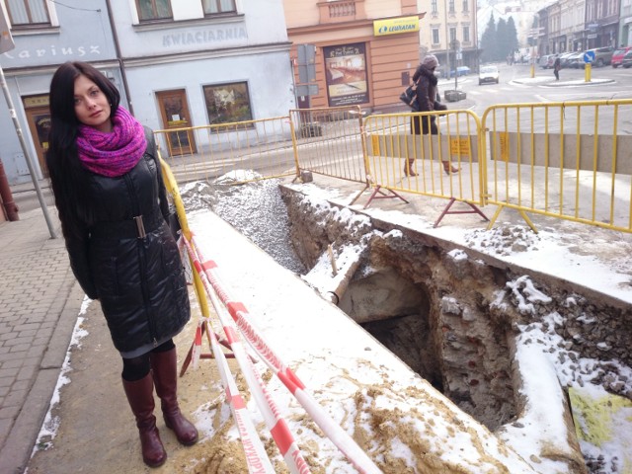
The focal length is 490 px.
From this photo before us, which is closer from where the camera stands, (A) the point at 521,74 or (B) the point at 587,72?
(B) the point at 587,72

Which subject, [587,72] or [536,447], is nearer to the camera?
[536,447]

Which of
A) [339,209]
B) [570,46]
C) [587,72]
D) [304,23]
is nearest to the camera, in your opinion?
[339,209]

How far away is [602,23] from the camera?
54625 mm

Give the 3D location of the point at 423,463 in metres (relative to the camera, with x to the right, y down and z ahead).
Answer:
(0.49, 1.03, 2.24)

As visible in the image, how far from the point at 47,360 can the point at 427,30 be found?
250 ft

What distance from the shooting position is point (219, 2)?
1733cm

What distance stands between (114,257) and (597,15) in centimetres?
6861

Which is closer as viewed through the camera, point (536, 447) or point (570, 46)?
point (536, 447)

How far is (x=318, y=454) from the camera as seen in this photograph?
247 centimetres

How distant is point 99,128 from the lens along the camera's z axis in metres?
2.24

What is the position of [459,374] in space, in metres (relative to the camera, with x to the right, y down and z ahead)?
(1.33, 1.27, 4.55)

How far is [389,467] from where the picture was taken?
228 cm

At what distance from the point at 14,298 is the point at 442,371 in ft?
14.6

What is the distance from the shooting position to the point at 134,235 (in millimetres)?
2318

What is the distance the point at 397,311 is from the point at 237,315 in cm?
402

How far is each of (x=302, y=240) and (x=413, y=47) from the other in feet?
60.7

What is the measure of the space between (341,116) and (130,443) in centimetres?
638

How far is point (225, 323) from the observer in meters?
2.14

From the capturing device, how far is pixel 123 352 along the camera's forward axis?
7.89ft

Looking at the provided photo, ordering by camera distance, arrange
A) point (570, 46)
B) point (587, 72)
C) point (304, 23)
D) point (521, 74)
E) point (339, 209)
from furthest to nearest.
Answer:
point (570, 46)
point (521, 74)
point (587, 72)
point (304, 23)
point (339, 209)

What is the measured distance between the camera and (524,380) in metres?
3.43

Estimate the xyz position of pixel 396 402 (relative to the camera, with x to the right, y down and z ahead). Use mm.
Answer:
(424, 871, 2598)
